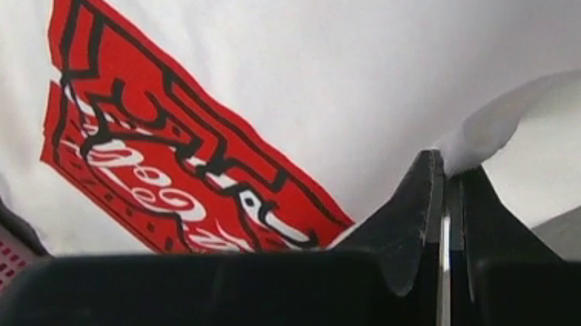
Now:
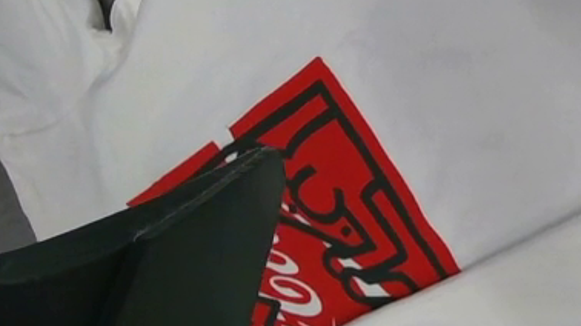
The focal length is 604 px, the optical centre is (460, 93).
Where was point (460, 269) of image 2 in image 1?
out of view
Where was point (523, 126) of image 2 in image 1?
hidden
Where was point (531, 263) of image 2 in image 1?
hidden
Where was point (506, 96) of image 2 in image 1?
hidden
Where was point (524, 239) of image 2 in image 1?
hidden
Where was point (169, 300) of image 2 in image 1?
on the gripper
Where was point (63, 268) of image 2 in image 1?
on the gripper
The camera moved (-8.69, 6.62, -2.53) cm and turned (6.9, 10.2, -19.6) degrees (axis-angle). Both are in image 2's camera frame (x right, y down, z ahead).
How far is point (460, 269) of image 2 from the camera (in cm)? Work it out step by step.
Same point in image 1: out of view, so can't triangulate
Estimated depth ~ 34.3 cm
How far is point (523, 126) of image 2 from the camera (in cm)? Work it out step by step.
Same point in image 1: hidden, so can't triangulate
Estimated depth ~ 29.6 cm
